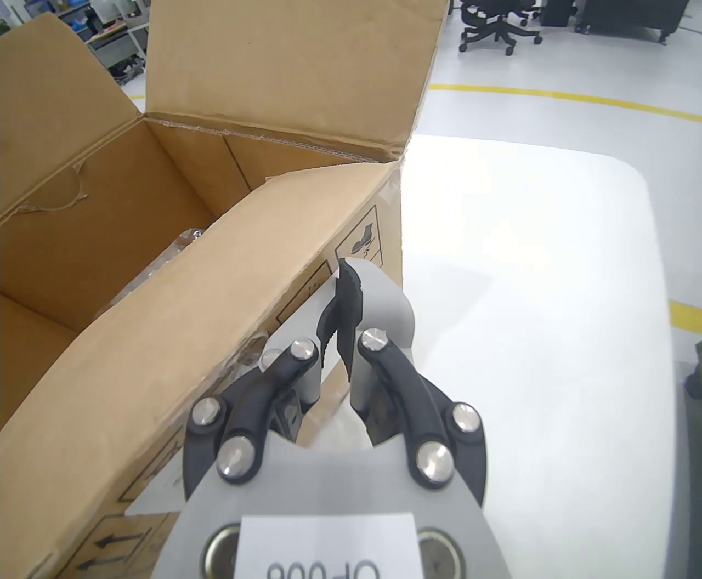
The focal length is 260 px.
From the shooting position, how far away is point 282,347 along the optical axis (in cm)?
8.7

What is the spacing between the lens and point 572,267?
24.8 cm

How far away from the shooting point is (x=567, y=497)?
160 mm

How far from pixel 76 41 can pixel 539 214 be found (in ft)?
1.634

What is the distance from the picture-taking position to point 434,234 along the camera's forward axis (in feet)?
1.002

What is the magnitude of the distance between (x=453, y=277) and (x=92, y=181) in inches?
14.87

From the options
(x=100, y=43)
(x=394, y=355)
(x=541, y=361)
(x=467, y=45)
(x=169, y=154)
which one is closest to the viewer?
(x=394, y=355)

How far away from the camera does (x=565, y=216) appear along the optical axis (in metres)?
0.281

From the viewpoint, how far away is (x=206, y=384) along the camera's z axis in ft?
0.310

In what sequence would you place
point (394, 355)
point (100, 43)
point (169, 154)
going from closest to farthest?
point (394, 355), point (169, 154), point (100, 43)

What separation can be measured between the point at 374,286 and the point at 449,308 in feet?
0.587

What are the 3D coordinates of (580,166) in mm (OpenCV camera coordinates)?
(309, -146, 315)

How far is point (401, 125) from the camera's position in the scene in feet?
0.448

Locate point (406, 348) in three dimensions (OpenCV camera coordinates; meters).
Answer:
(0.023, 0.025, 0.093)

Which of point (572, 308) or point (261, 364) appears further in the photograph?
point (572, 308)

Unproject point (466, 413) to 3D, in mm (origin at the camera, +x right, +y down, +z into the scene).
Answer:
(33, 35, 67)

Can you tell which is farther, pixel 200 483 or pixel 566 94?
pixel 566 94

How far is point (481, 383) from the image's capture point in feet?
0.694

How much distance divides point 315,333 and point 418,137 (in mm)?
422

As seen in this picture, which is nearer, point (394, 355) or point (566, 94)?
point (394, 355)

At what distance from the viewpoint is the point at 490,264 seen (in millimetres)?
270

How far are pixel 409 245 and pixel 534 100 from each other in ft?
6.382

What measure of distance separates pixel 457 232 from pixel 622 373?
0.634 feet
